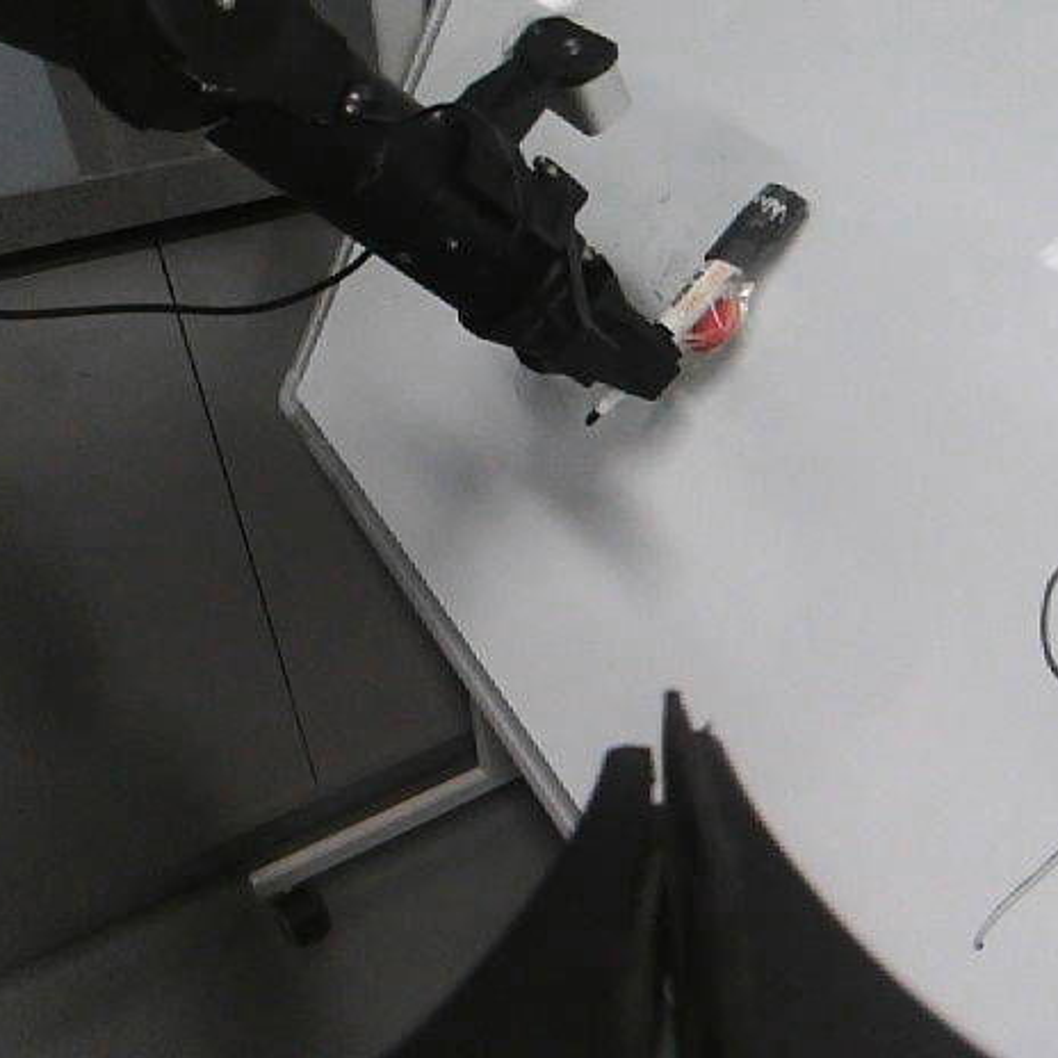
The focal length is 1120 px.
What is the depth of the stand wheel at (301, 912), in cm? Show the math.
Physical size ≈ 6.5 cm
Endpoints: (290, 890), (317, 943)
Size in the image = √((317 − 290)² + (943 − 890)²) = 59 px
Depth = focal length × physical size ÷ size in the image = 1120 × 6.5 ÷ 59 = 123.4 cm
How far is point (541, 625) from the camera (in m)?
0.623
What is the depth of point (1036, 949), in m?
0.395
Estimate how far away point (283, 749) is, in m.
1.190
